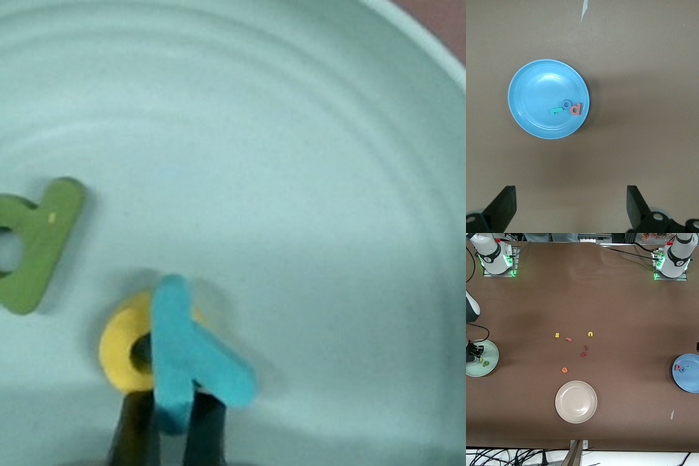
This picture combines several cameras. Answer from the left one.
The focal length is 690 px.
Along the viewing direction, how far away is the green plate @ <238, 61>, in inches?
approx. 6.0 in
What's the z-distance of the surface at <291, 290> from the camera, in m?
approx. 0.163 m
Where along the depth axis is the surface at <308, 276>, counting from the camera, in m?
approx. 0.163 m
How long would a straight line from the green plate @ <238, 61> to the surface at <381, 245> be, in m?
approx. 0.054 m
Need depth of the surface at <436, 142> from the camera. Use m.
approx. 0.150 m
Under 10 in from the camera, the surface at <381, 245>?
yes
